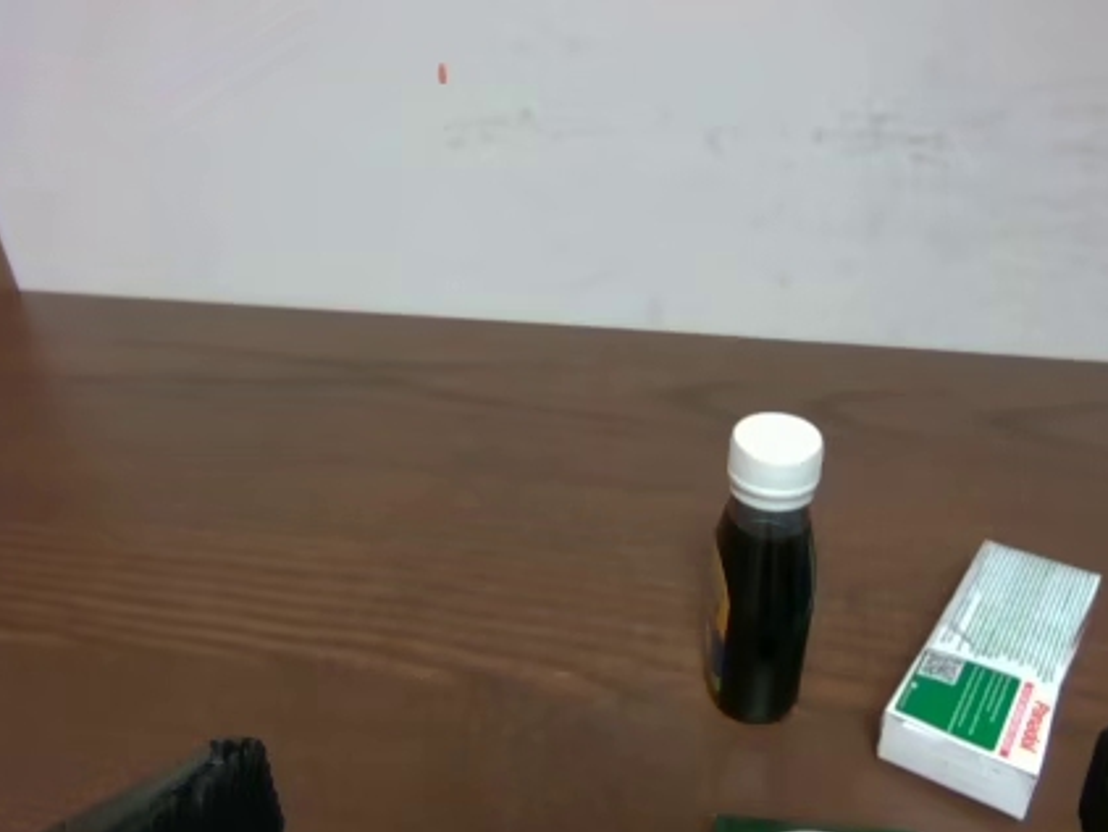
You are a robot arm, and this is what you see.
### I'd like to know the width of the white cap. I need it in centimetres.
approx. 3 centimeters

### Looking at this photo, what's the depth of the white cap? I need it in centimetres.
approx. 27 centimeters

